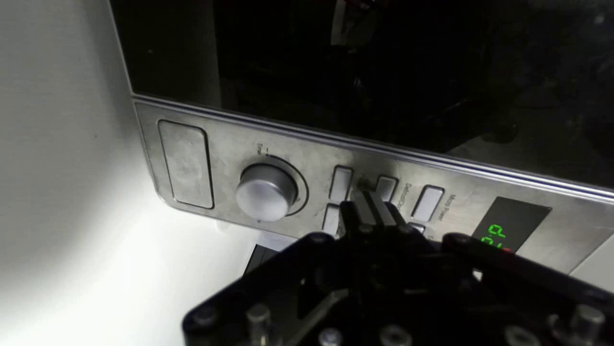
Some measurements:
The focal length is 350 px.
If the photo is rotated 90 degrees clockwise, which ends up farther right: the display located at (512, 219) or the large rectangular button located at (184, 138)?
the large rectangular button
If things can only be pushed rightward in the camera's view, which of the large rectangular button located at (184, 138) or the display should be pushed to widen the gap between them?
the display
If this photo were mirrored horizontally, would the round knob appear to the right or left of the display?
right
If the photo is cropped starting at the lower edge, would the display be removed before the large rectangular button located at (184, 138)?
yes
